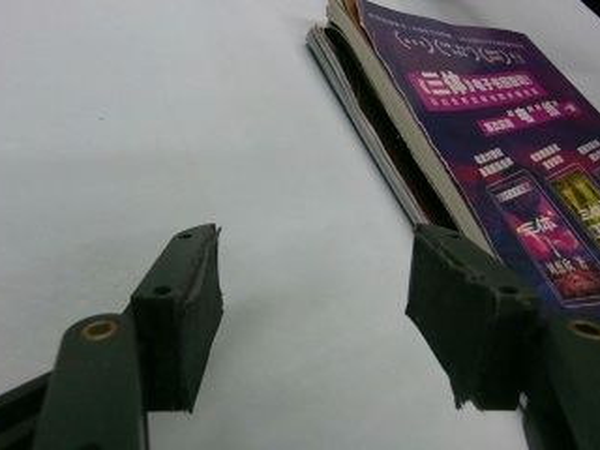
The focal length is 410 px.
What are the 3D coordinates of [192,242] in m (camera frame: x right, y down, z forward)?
(-0.024, 0.004, 0.089)

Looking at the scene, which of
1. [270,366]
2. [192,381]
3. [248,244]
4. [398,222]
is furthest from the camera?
[398,222]

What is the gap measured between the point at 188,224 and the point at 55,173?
0.047 metres

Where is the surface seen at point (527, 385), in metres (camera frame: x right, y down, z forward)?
(0.038, 0.027, 0.070)

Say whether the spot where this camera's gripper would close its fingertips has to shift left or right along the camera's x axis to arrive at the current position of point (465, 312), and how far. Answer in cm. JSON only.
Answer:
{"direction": "right", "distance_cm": 2.7}

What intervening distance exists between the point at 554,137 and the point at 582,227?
0.064 meters

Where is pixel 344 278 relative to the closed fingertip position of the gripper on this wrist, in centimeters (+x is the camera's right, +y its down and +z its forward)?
(1.2, 1.3, 4.1)

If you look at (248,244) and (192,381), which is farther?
(248,244)

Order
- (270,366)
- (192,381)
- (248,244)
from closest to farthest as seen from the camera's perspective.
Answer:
(192,381)
(270,366)
(248,244)

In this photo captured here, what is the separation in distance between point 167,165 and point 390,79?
0.111 m

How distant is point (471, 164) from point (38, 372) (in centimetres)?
18.3

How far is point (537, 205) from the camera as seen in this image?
19.4cm

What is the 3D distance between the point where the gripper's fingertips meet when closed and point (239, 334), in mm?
39

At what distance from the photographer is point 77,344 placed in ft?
0.201

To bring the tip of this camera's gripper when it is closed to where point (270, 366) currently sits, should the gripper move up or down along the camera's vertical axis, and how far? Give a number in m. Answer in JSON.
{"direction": "down", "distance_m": 0.037}

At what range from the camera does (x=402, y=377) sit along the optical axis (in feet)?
0.466

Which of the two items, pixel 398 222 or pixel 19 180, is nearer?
pixel 19 180

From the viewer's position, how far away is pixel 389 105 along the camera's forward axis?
0.190 metres

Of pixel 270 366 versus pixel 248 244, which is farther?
pixel 248 244

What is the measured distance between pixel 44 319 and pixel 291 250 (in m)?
0.082

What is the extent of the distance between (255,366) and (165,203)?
0.210ft

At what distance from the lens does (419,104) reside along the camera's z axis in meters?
0.195

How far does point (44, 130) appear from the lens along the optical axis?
0.457ft

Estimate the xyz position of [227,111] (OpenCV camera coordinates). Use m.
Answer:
(-0.032, -0.050, 0.179)

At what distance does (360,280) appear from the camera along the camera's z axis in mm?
158

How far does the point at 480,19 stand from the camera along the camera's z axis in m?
0.362

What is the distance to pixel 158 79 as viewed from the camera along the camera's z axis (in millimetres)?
173
